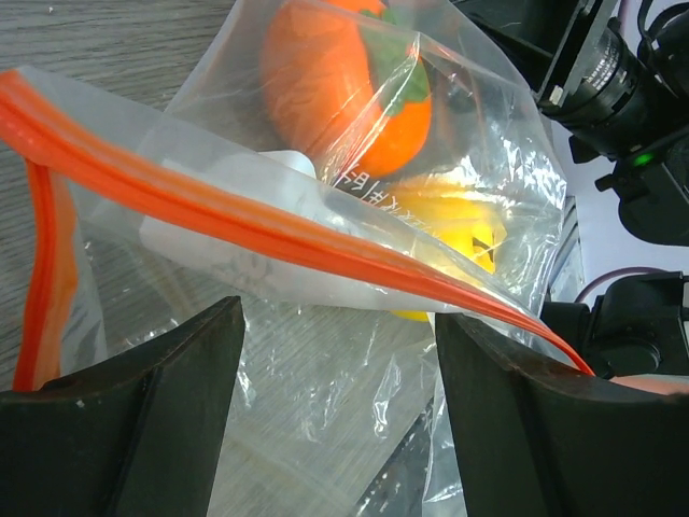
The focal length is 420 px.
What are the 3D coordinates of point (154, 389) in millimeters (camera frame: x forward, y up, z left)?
(79, -24, 36)

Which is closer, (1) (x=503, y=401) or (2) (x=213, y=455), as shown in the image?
(1) (x=503, y=401)

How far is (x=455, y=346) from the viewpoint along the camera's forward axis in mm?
122

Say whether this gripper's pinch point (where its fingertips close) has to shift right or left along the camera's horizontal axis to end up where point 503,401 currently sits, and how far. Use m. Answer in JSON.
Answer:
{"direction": "right", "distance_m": 0.035}

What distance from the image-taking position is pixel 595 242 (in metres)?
0.670

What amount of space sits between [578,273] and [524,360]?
0.678 meters

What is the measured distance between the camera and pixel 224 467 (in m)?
0.184

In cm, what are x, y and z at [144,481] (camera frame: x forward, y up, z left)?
(7.6, -4.0, 3.6)

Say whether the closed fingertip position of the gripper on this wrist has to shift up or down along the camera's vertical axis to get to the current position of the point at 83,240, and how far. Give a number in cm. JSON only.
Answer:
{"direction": "up", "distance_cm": 2.4}

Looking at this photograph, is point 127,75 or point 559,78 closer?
point 127,75

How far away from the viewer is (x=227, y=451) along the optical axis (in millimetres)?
185

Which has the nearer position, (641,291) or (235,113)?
(235,113)

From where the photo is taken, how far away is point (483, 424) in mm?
99

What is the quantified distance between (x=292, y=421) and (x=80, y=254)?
127mm

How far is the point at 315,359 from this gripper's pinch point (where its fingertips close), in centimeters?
8.7

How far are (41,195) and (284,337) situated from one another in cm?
11.9

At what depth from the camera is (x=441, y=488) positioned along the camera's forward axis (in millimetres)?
327

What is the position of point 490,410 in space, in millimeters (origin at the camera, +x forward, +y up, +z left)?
(94, -34, -33)

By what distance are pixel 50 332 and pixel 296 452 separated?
0.434 ft

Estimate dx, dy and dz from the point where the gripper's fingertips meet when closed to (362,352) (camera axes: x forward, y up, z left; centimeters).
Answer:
(10.8, -3.9, -1.3)

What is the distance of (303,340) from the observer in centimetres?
22.0

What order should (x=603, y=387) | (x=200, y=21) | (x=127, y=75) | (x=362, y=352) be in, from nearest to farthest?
(x=603, y=387) → (x=127, y=75) → (x=200, y=21) → (x=362, y=352)

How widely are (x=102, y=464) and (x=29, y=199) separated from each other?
0.105 m

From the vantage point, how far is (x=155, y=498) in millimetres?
82

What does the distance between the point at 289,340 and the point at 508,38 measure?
0.631 feet

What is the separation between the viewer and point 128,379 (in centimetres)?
7.6

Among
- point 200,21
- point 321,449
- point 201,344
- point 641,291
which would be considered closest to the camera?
point 201,344
